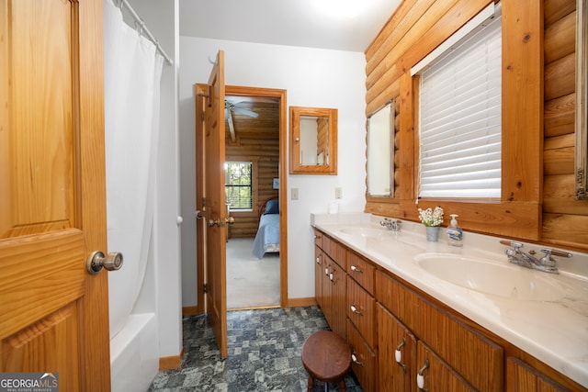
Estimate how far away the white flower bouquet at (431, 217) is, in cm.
133.9
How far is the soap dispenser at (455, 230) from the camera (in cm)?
119.2
